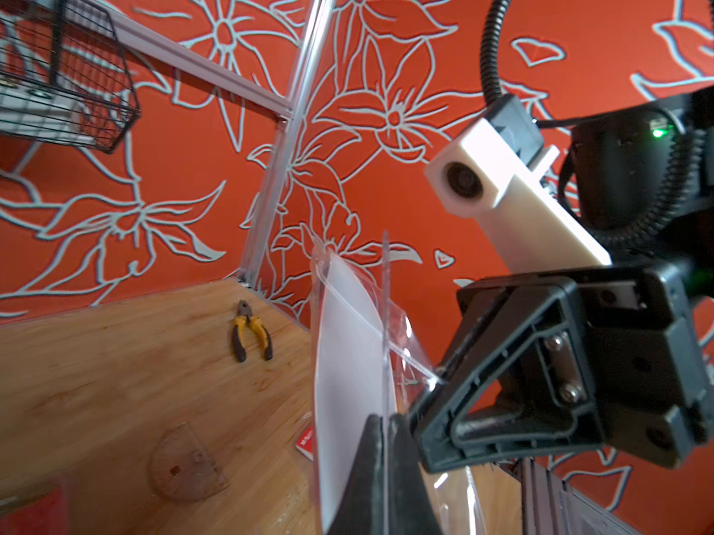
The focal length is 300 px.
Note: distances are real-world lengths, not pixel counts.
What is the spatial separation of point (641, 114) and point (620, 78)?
43.7 cm

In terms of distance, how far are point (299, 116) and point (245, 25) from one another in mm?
184

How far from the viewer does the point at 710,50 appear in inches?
13.94

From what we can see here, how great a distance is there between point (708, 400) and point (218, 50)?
681 millimetres

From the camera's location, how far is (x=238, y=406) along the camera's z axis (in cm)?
44.9

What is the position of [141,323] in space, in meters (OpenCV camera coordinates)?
(-0.345, 0.084, 0.525)

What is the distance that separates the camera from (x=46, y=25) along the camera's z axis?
1.173 ft

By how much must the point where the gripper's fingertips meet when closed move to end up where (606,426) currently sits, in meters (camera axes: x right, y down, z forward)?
(0.099, 0.017, 0.026)

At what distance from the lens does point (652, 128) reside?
0.408ft

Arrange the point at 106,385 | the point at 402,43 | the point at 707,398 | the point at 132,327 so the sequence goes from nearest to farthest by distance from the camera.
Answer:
the point at 707,398 → the point at 106,385 → the point at 132,327 → the point at 402,43

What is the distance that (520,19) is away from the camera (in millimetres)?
463

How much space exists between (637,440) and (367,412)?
11.2 centimetres

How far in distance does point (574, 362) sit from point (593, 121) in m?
0.11

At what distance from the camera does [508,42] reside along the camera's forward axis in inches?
18.77

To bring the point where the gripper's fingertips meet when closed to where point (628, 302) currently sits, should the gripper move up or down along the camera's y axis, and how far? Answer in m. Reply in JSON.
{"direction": "up", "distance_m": 0.035}

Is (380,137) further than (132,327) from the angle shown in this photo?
Yes

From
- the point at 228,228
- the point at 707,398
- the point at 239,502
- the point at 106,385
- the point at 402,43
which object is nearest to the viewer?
the point at 707,398

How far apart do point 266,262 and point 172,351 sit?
334 mm

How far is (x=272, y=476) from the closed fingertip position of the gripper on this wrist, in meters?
0.36

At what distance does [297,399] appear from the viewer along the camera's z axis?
0.49 m

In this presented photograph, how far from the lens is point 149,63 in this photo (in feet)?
1.50

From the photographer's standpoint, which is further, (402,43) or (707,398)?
(402,43)

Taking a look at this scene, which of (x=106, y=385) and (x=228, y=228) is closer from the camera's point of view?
(x=106, y=385)

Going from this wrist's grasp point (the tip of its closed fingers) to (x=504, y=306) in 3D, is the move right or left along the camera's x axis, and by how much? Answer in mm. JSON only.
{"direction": "right", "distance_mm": 58}

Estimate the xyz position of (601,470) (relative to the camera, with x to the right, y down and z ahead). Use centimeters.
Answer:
(43.1, 33.5, 49.6)

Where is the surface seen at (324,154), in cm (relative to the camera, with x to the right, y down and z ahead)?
(-7.0, -24.1, 68.3)

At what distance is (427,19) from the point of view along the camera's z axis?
541 millimetres
